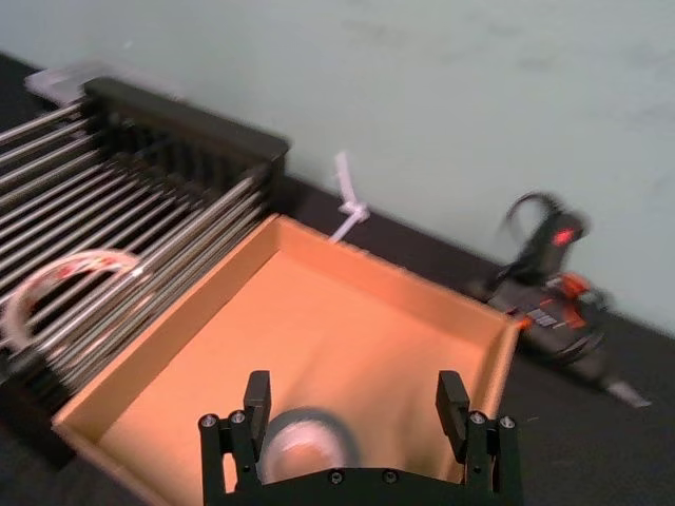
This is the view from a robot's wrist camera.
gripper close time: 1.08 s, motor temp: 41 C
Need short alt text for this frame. Gripper above a shallow open box
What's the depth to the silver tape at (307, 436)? 24.9 centimetres
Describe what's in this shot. A black gripper is over an open orange-tan box with a roll of tape in it, next to a rack of metal rods with another ring-shaped roll on it and a black and orange device by a pale wall.
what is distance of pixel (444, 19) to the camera 29.5 centimetres
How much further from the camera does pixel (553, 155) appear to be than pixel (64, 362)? 10.2 centimetres
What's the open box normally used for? Holding or storing items
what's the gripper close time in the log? The gripper close time is 1.08 s.
